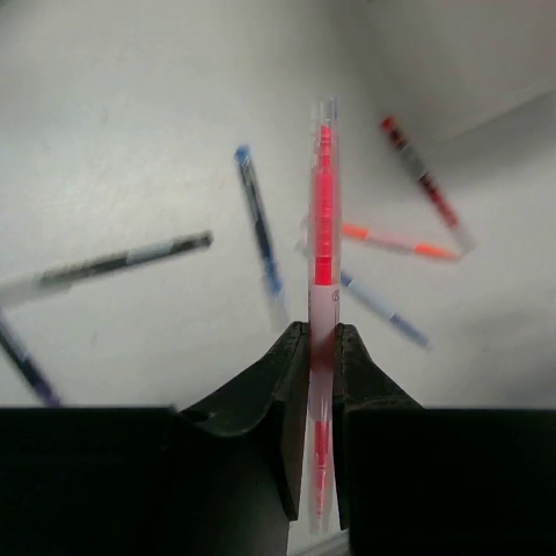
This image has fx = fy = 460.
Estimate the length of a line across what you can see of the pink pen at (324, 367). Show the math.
Physical size ≈ 34.9 cm
Opposite edges: (324, 101), (324, 529)
Size in pixels = 529 - 101 = 428 px
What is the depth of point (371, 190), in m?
0.388
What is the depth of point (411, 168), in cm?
40.1
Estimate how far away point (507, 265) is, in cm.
44.4
